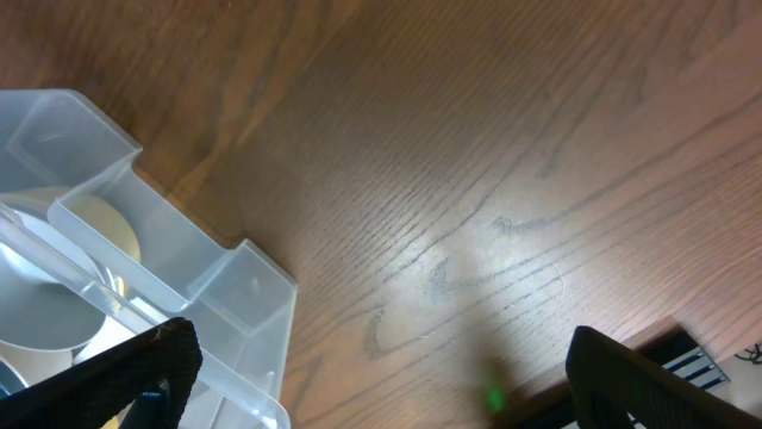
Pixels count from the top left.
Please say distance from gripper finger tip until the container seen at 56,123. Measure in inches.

12.4 in.

